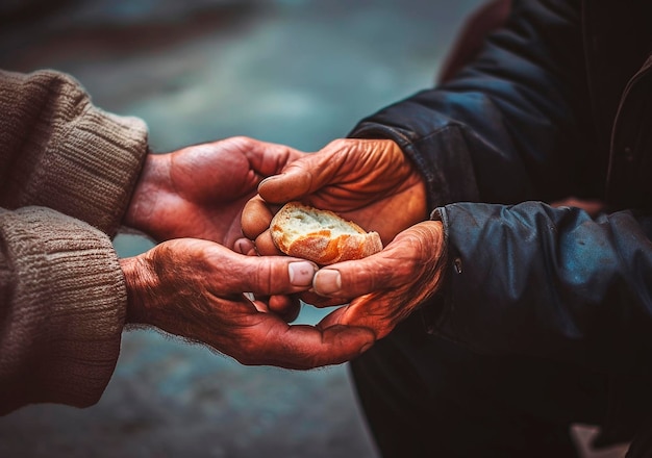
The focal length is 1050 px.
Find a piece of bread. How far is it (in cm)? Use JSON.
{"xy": [321, 235], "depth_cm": 72.7}
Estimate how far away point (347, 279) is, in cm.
66.8
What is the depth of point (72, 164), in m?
0.783
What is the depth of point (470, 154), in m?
0.812
